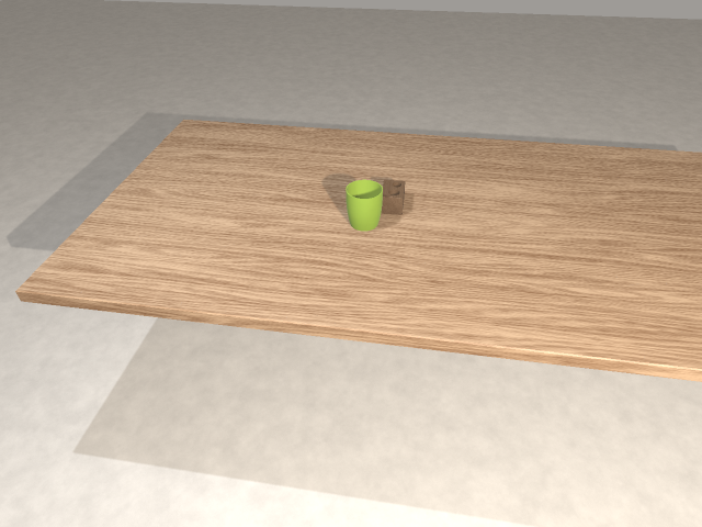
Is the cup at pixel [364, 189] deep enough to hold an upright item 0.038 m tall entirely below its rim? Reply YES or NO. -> YES
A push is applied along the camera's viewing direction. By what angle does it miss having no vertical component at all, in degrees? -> 39
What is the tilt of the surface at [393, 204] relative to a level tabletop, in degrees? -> 90
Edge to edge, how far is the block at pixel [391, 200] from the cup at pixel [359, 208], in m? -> 0.014
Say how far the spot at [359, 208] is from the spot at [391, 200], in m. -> 0.104
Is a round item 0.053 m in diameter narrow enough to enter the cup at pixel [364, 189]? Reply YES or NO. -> YES
